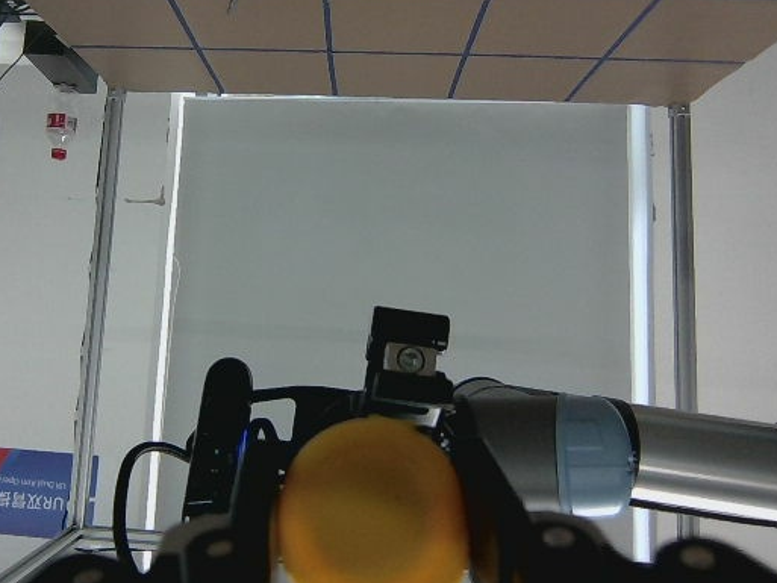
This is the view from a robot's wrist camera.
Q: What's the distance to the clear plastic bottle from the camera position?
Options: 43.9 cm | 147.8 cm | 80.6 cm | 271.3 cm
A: 147.8 cm
